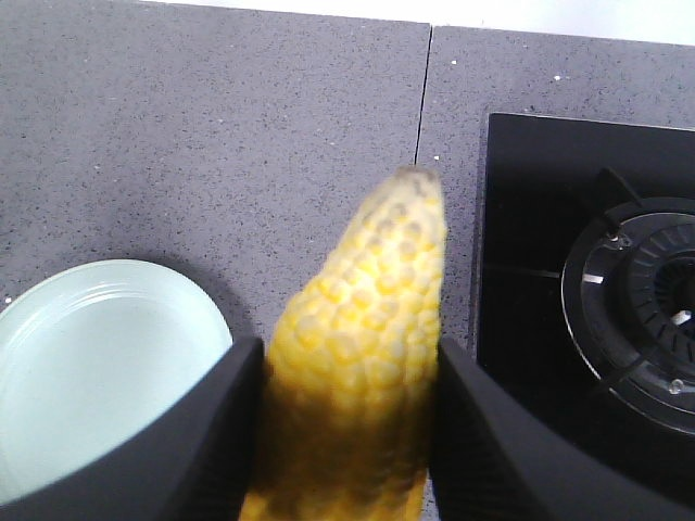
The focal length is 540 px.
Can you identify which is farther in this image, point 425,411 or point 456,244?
point 456,244

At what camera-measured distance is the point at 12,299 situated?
429mm

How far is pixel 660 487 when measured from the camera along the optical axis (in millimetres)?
348

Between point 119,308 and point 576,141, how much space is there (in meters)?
0.40

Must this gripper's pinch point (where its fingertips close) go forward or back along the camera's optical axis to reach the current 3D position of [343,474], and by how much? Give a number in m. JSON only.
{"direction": "back", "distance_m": 0.019}

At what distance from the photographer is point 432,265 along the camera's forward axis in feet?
0.36

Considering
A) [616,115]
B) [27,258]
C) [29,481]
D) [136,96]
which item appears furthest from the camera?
[136,96]

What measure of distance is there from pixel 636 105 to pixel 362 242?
472mm

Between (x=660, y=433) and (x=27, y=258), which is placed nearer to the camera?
(x=660, y=433)

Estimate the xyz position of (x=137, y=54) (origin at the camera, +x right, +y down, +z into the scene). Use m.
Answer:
(-0.211, -0.189, 0.540)

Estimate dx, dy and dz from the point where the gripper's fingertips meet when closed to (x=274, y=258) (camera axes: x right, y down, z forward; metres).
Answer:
(-0.060, -0.018, 0.311)

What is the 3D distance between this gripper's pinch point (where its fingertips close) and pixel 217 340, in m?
0.28

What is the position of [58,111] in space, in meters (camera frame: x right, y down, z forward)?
(-0.276, -0.126, 0.514)

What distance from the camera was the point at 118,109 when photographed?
51.1 cm

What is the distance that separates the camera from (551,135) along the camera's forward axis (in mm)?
474

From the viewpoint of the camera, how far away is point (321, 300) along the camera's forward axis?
0.11 m

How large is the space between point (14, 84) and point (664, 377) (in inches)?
24.45

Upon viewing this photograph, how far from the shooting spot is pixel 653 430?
0.36 metres

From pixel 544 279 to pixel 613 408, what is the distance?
100 millimetres

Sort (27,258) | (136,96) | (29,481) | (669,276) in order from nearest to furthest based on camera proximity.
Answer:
(29,481) < (669,276) < (27,258) < (136,96)

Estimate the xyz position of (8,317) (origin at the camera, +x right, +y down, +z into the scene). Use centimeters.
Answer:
(-24.8, 5.3, 39.4)

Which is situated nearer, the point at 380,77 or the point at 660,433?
the point at 660,433

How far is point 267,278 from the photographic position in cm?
42.4

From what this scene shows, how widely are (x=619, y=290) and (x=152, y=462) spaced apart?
0.38m

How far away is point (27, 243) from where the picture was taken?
45.0cm

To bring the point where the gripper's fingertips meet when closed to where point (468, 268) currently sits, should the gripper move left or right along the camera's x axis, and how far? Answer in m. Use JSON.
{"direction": "right", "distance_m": 0.094}
